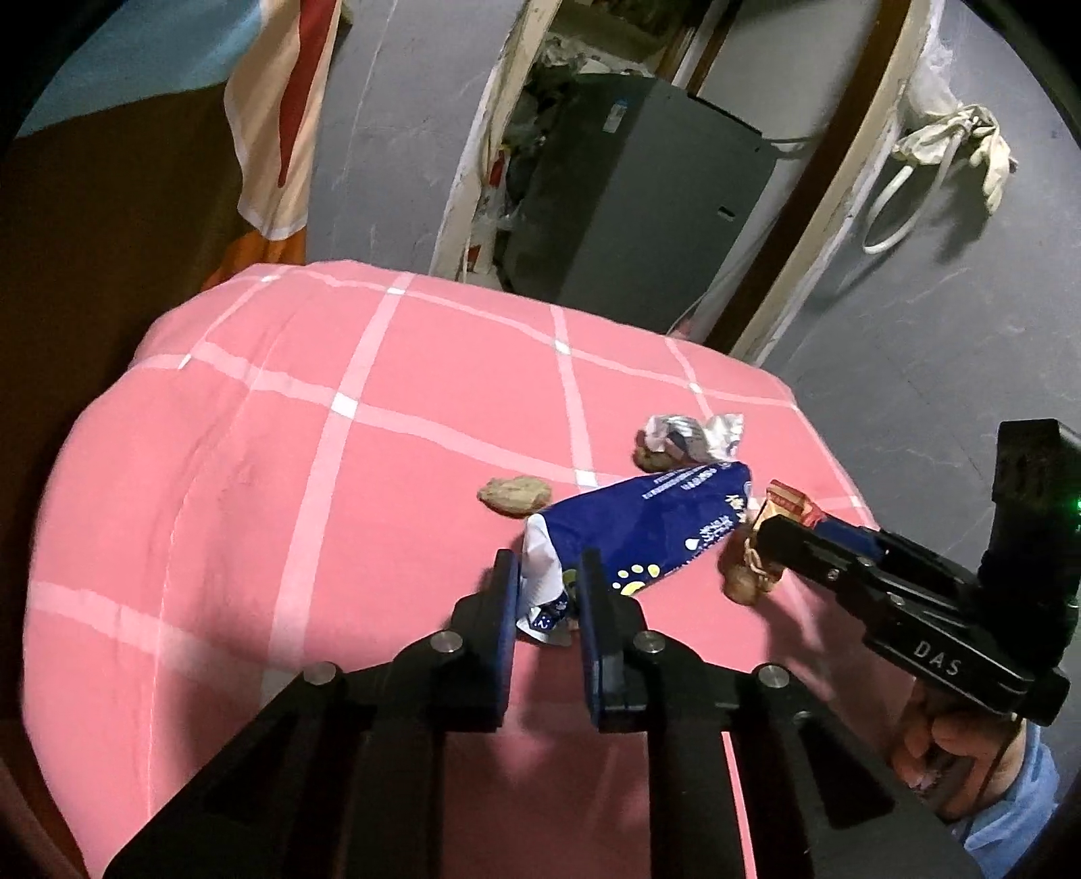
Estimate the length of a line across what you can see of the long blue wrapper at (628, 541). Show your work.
Actual span ≈ 4.0 cm
Endpoints: (594, 490), (655, 580)
Span in pixels = sqrt((655 - 594)^2 + (580 - 490)^2) = 109 px
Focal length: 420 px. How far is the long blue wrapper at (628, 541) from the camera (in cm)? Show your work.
Depth = focal length * actual span / span in pixels = 420 * 4.0 / 109 = 15.4 cm
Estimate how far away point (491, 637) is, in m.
0.081
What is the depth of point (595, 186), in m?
0.876
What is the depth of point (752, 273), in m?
0.839
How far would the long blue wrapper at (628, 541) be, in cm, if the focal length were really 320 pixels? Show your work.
Depth = focal length * actual span / span in pixels = 320 * 4.0 / 109 = 11.7 cm
